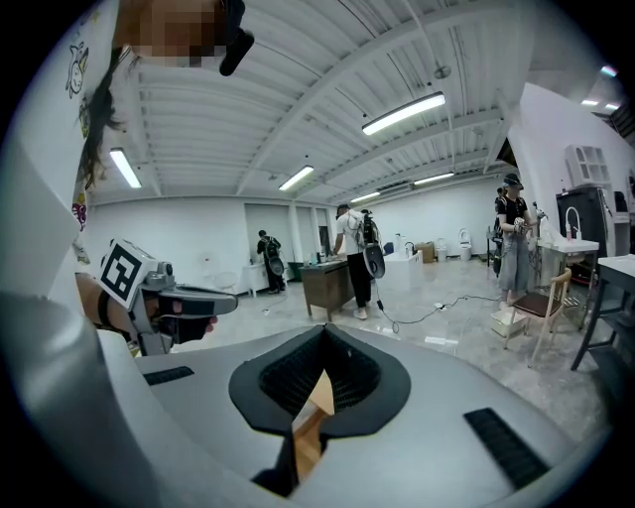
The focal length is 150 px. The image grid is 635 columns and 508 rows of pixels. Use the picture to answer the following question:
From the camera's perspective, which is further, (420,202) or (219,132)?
(420,202)

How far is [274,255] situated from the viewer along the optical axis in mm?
3667

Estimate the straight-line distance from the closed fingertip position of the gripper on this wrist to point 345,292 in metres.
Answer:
2.163

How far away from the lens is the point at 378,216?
576.0 cm

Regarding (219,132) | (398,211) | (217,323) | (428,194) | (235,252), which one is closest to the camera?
(219,132)

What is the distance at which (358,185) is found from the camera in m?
4.732

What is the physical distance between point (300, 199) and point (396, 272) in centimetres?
400.3

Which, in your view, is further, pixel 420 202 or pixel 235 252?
pixel 420 202

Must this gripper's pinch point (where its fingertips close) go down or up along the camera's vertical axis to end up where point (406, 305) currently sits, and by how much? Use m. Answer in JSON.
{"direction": "down", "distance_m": 0.706}

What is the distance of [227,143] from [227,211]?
6.867ft

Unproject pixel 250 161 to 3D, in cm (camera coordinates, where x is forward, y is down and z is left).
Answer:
(254.1, -185.0, 149.2)

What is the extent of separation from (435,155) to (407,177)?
1014mm

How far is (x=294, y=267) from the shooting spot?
4.560 metres

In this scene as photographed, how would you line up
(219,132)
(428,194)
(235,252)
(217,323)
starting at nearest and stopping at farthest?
(219,132) → (217,323) → (235,252) → (428,194)

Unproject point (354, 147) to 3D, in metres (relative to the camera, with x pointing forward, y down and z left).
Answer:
(2.618, -2.139, -0.593)

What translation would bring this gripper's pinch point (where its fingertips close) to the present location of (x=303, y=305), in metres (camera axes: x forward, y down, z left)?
(2.574, 0.904, 0.401)

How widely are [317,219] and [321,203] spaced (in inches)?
25.96

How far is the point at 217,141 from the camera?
5.717 ft

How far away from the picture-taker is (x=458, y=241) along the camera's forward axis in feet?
12.925

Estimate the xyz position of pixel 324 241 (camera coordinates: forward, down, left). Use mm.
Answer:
(5655, -455, 5)

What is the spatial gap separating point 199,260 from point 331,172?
392.3 cm

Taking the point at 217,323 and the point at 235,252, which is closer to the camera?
the point at 217,323

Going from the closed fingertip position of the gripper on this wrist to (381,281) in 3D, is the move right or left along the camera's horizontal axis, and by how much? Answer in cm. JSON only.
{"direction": "right", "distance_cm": 114.6}

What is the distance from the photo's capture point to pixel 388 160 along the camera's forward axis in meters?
3.185

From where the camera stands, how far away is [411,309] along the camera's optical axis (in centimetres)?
183.3

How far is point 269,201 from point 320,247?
2.381 m

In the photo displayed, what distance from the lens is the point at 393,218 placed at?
5385 millimetres
